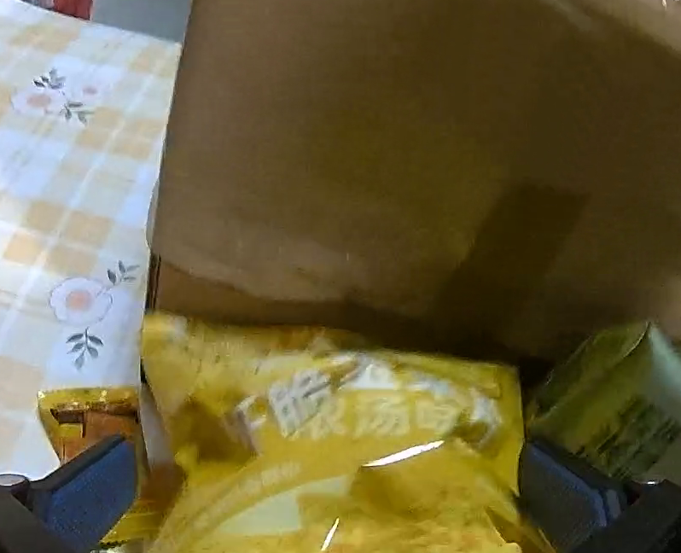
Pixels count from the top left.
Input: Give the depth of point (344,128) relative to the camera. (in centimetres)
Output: 17.4 centimetres or so.
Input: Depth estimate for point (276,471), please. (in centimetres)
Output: Looks like 13.1 centimetres.
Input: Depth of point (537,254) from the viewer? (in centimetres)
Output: Somewhere near 20.1 centimetres.
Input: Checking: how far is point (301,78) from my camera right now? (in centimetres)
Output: I'd estimate 16.4 centimetres.
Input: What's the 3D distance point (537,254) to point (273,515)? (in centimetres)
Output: approx 12.3 centimetres
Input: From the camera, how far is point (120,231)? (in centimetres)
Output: The camera is 32.5 centimetres from point (120,231).
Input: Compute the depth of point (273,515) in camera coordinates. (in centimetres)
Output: Point (273,515) sits about 12.5 centimetres away.
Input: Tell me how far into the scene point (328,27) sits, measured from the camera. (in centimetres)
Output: The camera is 15.3 centimetres from point (328,27).
